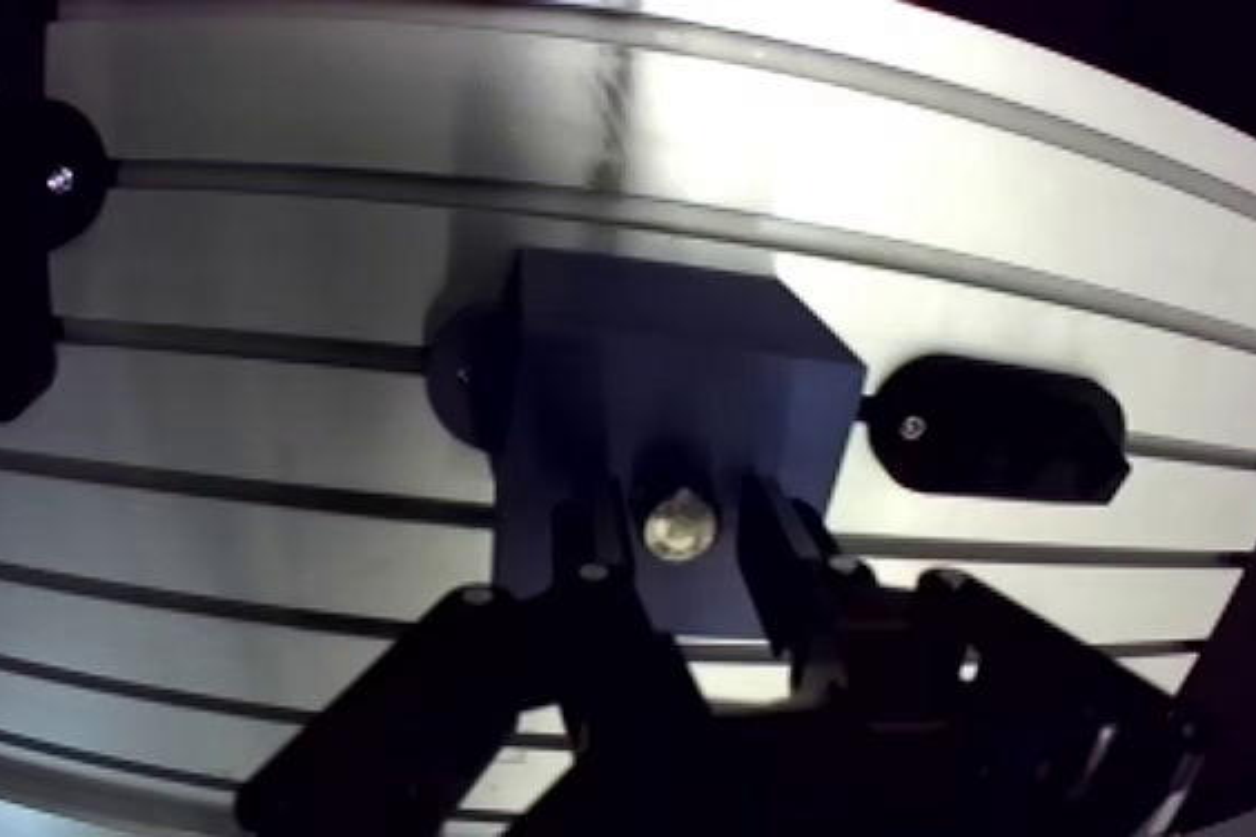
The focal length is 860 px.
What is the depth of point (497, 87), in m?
0.212
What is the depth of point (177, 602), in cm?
28.6
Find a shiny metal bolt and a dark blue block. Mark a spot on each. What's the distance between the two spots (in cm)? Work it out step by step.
Shiny metal bolt: pixel (680, 530), depth ≈ 17.9 cm
Dark blue block: pixel (691, 381), depth ≈ 17.2 cm
Offset across the image ≈ 3.1 cm
Depth offset = 17.9 - 17.2 = 0.7 cm
Distance = √(offset across the image² + depth offset²) = √(3.1² + 0.7²) = 3.2 cm
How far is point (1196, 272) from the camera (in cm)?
23.3
